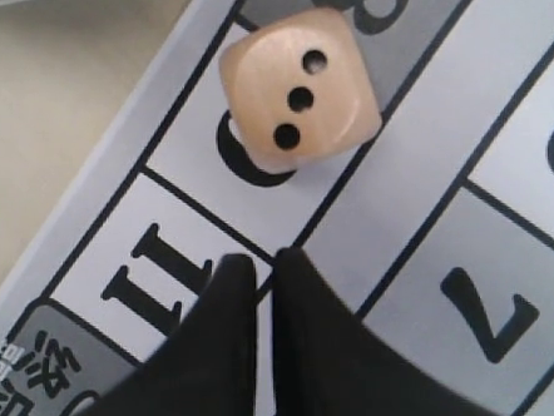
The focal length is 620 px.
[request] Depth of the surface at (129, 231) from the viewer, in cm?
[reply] I'd estimate 16.5 cm.
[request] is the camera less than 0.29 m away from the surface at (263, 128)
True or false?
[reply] True.
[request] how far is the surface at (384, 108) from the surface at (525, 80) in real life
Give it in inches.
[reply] ~1.3 in
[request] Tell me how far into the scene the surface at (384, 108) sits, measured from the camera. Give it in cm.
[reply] 15.3 cm, roughly.
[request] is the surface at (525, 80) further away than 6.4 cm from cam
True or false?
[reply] True.
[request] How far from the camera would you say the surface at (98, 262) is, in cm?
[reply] Estimated at 16.7 cm.
